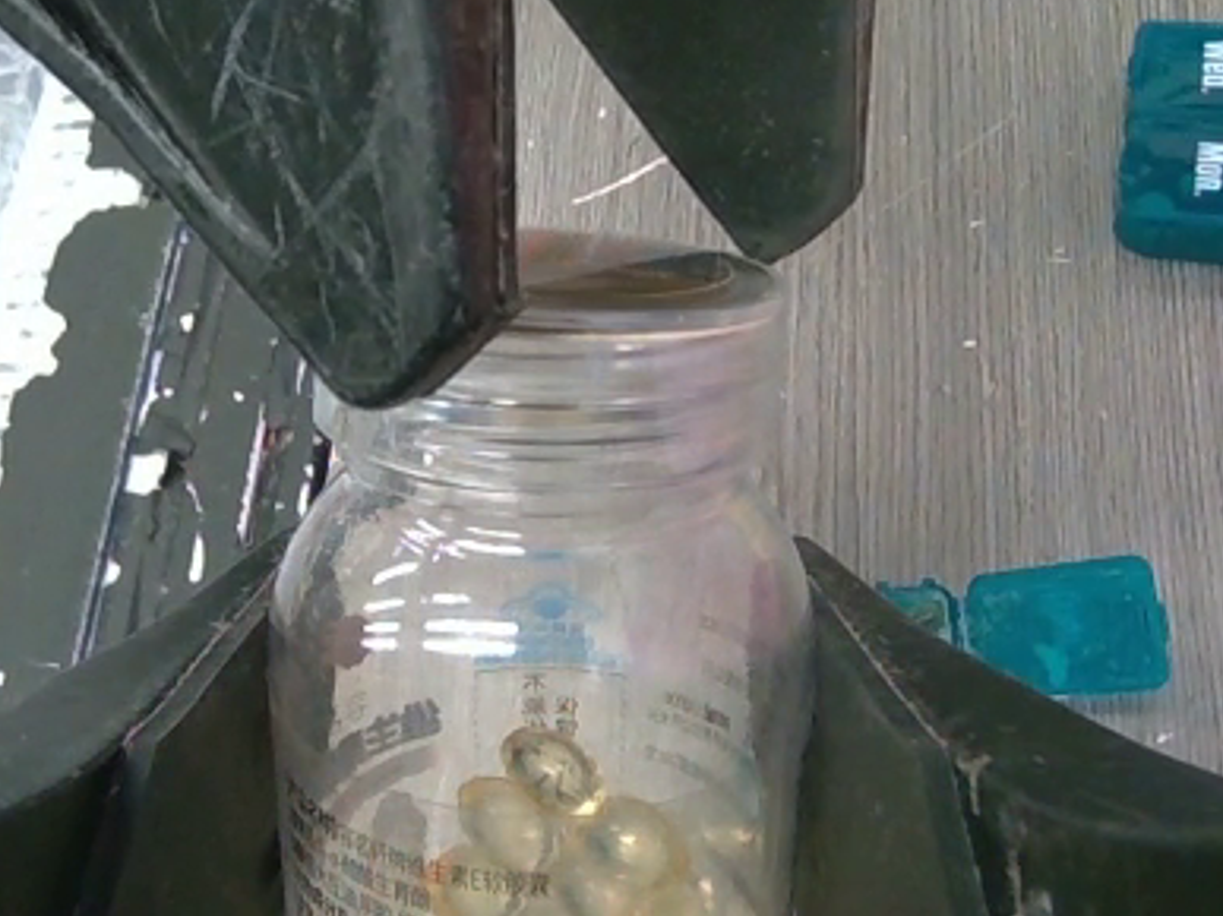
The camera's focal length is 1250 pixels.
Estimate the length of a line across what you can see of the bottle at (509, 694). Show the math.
Physical span ≈ 4.7 cm
Opposite edges: (273, 694), (810, 694)
Span in pixels = 810 − 273 = 537 px
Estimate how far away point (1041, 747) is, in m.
0.08
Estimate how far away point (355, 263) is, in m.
0.08
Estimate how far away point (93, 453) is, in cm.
36.8
